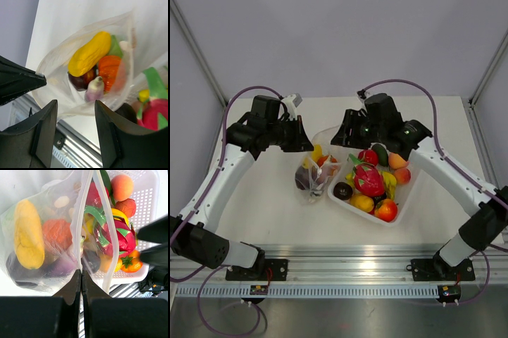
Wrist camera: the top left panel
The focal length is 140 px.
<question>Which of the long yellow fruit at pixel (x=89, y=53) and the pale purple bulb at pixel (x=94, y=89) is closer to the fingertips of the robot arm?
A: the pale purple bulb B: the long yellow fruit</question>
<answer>A</answer>
